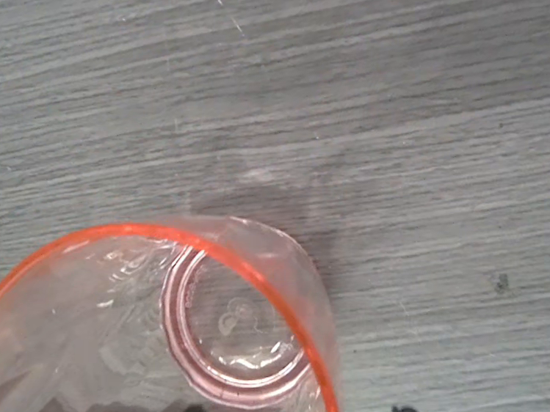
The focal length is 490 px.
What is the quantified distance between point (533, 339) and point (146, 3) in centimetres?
18.6

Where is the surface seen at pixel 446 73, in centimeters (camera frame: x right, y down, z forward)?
(6.2, -4.5, 17.0)

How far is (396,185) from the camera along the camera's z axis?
0.583 ft

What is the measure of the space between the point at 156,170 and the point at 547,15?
0.154 metres

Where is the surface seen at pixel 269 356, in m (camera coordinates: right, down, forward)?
(-0.002, 0.052, 0.193)

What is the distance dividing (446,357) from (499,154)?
0.232 feet

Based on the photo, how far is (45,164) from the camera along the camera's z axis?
0.674 ft

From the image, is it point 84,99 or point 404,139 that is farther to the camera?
point 84,99

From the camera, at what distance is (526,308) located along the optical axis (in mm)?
172

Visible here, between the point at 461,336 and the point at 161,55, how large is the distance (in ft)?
0.492

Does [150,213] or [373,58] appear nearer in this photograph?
[373,58]

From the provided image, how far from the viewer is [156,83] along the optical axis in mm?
193

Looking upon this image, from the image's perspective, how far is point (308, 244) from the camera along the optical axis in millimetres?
186

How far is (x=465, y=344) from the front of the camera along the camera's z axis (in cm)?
17.8

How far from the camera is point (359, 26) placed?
0.175 metres

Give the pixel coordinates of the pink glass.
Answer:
(146, 392)

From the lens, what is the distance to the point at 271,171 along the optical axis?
18.7 centimetres
